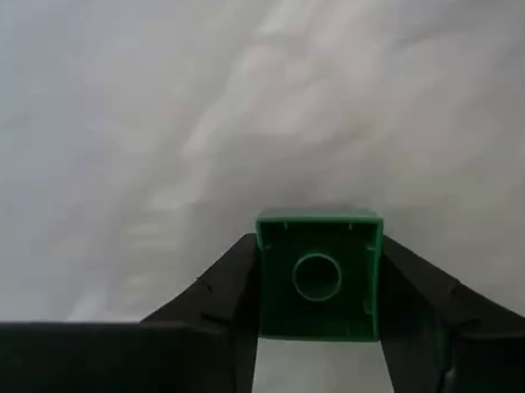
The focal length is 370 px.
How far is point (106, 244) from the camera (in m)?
0.116
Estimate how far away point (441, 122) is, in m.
0.118
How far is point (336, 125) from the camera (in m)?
0.117
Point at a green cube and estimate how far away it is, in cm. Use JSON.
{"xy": [318, 244], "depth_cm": 9.7}
